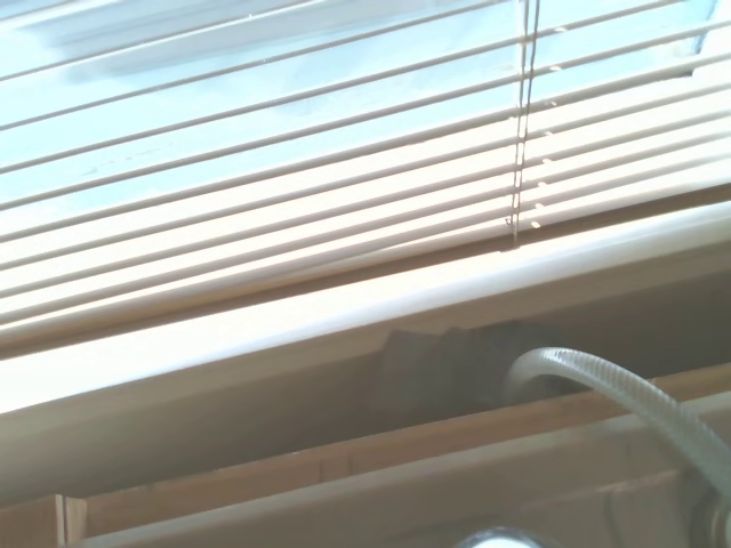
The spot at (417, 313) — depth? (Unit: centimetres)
Approx. 41.2 cm
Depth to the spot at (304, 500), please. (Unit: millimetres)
Approx. 282 mm
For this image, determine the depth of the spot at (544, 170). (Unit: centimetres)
Approx. 34.0 cm
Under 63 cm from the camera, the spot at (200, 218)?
Yes
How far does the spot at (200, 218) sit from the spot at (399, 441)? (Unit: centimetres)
Approx. 13.9 cm
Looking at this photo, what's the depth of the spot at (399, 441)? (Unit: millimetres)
Approx. 315 mm
